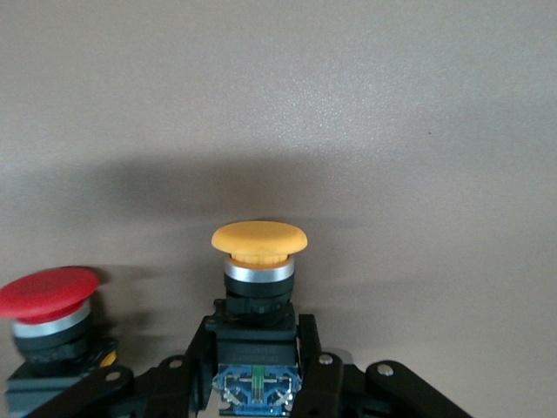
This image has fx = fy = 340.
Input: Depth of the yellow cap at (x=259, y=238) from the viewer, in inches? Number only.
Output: 5.4
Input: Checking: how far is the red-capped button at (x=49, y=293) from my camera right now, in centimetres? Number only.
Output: 14.4
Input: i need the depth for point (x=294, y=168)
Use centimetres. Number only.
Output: 15.8
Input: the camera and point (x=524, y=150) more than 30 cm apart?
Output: nope
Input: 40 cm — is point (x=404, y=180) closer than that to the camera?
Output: yep
